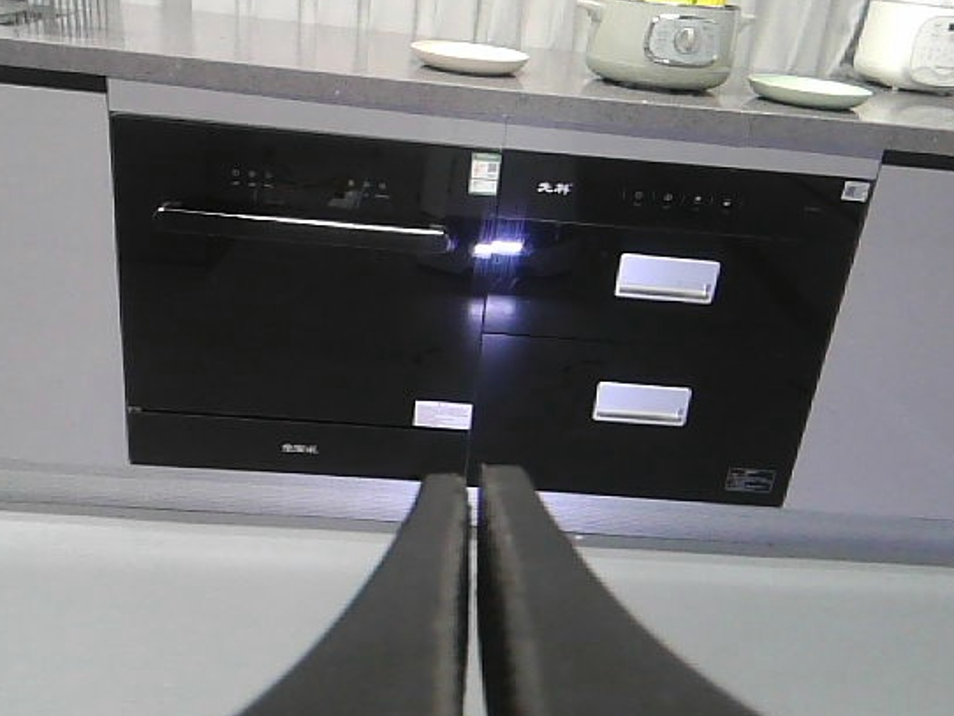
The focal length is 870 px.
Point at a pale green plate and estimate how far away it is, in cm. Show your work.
Location: (812, 92)
Edges: (751, 85), (866, 99)
Size in pixels = sqrt((866 - 751)^2 + (99 - 85)^2) = 116 px
Physical size: about 17.7 cm
Distance = focal length * physical size / size in pixels = 870 * 17.7 / 116 = 132.8 cm
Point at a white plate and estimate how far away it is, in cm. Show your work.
Location: (469, 53)
Edges: (413, 53), (525, 64)
Size in pixels = sqrt((525 - 413)^2 + (64 - 53)^2) = 113 px
Physical size: about 18.0 cm
Distance = focal length * physical size / size in pixels = 870 * 18.0 / 113 = 138.6 cm
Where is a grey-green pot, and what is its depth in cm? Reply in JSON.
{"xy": [664, 43], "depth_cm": 134.9}
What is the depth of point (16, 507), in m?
1.55
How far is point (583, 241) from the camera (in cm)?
139.3
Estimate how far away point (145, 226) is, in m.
1.35
